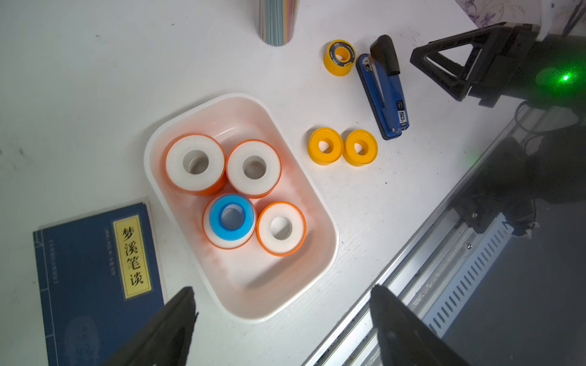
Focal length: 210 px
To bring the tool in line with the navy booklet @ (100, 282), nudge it left.
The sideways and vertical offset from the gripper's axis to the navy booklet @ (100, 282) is 23.3 cm to the left and 13.1 cm down.
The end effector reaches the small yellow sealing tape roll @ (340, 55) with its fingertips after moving 9.4 cm to the right, 11.0 cm up and 37.0 cm forward.
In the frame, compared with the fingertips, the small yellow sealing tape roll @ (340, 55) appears higher.
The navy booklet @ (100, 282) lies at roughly 25.2 cm from the camera.
